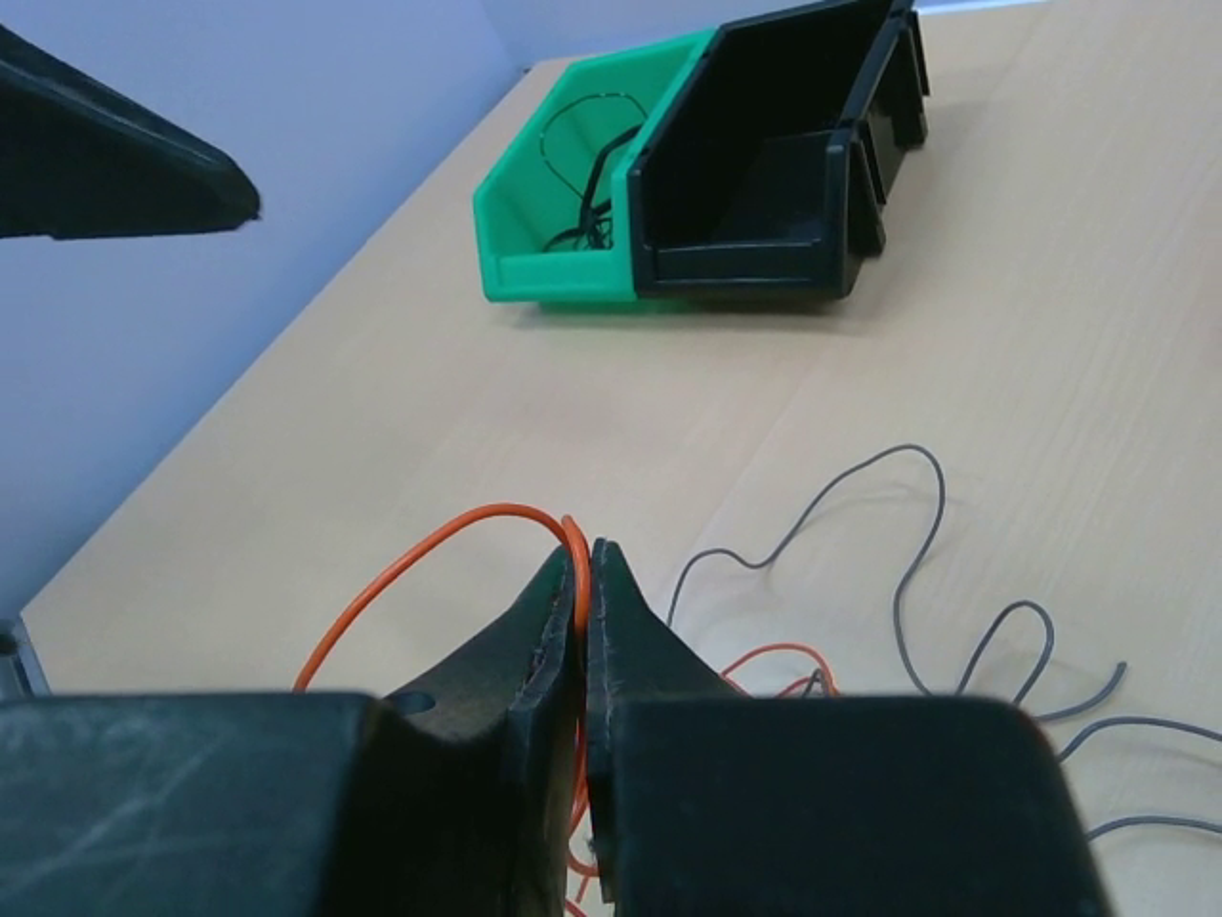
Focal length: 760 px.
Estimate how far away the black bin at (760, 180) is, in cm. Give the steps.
Actual span ≈ 15.0 cm
Opposite edges: (642, 149), (907, 149)
Apparent span = 907 − 642 = 265 px
Distance = focal length × actual span / apparent span = 760 × 15.0 / 265 = 43.0 cm
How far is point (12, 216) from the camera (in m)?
0.150
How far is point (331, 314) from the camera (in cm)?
64.8
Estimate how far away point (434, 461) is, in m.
0.460
